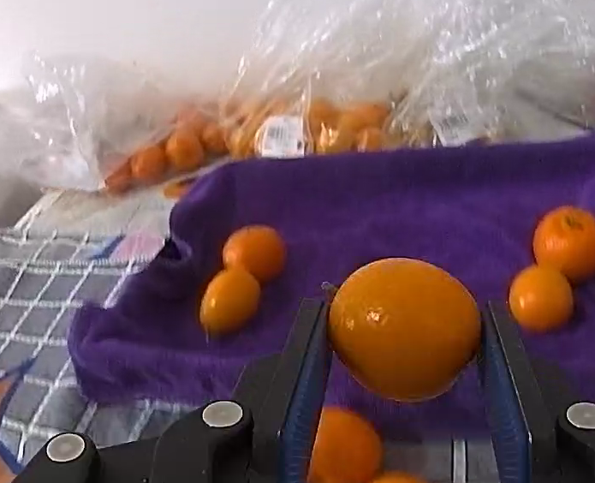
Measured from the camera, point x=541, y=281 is 9.5 inches away.
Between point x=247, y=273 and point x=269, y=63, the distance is 9.2 inches.
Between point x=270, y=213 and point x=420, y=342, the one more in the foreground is point x=420, y=342.
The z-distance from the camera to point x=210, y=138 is 21.1 inches.
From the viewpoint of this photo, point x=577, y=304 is 9.8 inches away.
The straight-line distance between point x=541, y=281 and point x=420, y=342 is 6.7 inches.
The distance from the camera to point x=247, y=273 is 12.5 inches.
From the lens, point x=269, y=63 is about 18.3 inches away.
